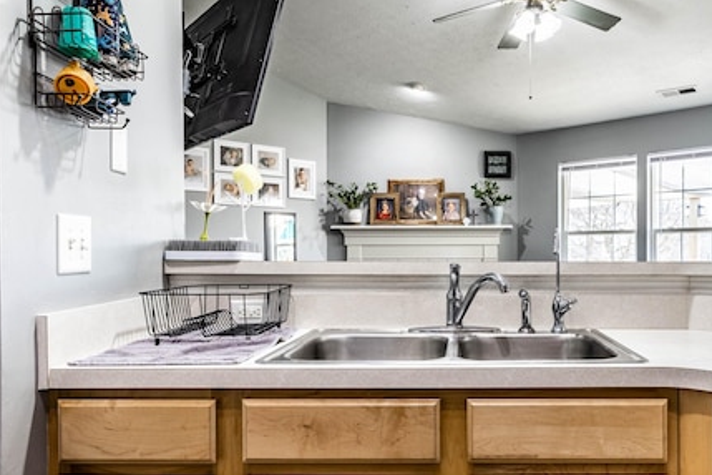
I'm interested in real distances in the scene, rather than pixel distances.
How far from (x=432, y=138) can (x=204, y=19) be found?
4.11 meters

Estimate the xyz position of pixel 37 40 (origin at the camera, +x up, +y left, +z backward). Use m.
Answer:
(0.38, 0.61, -1.21)

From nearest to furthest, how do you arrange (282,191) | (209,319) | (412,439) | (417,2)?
(412,439)
(209,319)
(417,2)
(282,191)

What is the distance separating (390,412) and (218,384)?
35cm

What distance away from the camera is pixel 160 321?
5.45 feet

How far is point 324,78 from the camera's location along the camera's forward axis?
522 centimetres

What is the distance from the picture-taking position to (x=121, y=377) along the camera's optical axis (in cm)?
119

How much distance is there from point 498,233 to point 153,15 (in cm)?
464

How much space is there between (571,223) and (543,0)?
344cm

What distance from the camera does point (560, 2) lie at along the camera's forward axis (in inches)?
119

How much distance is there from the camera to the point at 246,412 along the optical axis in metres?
1.17

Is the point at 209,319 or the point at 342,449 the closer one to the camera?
the point at 342,449

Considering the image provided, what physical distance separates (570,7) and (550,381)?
2.47 meters

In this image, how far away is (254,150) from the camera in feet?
16.4

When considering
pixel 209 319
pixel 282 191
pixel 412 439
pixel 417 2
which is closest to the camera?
pixel 412 439

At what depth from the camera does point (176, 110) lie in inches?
74.6

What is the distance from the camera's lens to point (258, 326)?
1.66m

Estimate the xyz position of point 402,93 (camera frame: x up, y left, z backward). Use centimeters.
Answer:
(132, -44, -540)

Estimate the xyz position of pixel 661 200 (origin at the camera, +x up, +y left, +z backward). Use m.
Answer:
(0.37, -3.05, -5.50)

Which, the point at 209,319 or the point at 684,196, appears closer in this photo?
the point at 209,319

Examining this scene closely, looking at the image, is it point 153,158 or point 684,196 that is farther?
point 684,196

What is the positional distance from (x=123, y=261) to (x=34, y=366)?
0.40 m

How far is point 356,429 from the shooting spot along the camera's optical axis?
114 cm
